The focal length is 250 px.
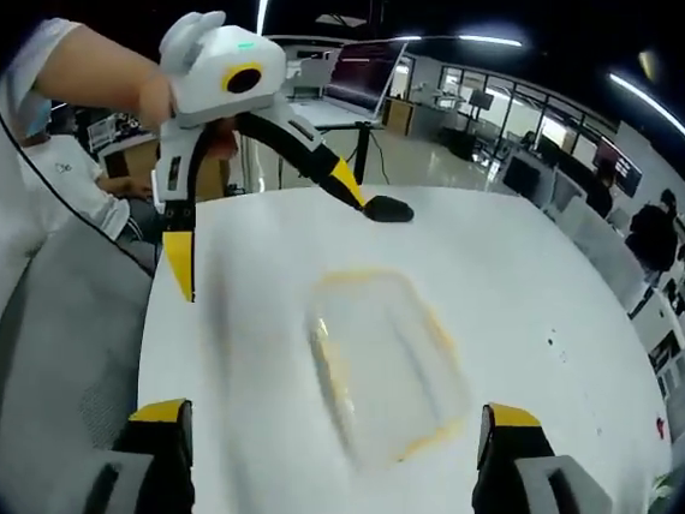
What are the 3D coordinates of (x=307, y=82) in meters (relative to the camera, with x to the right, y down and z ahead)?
(-0.667, -3.599, 4.231)

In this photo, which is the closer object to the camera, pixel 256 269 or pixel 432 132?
pixel 256 269

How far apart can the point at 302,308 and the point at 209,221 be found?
0.268 meters

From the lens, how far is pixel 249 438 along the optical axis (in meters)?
0.181

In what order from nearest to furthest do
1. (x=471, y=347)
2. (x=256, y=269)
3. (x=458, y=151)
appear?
(x=471, y=347) < (x=256, y=269) < (x=458, y=151)

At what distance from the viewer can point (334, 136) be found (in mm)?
3481

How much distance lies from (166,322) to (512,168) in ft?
15.540

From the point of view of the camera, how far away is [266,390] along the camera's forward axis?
8.75 inches

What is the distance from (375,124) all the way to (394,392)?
1.884 feet

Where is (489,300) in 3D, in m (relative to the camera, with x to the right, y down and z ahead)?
(0.243, 0.066, 0.362)

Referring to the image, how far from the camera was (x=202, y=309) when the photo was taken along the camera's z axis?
28.5cm

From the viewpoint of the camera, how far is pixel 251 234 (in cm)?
41.0

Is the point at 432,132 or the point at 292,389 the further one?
the point at 432,132

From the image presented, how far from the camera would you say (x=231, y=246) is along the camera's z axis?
382 mm

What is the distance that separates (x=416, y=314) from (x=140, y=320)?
387mm

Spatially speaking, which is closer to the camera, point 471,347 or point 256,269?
point 471,347

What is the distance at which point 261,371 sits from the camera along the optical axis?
0.237m

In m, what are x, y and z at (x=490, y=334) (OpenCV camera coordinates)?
(0.218, 0.107, 0.311)

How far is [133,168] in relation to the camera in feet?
4.127

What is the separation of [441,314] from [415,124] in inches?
199.64

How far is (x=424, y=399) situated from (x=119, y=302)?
1.311 feet

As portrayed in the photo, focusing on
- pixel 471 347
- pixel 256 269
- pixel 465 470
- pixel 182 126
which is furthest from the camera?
pixel 256 269

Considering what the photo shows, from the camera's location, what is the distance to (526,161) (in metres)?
3.109
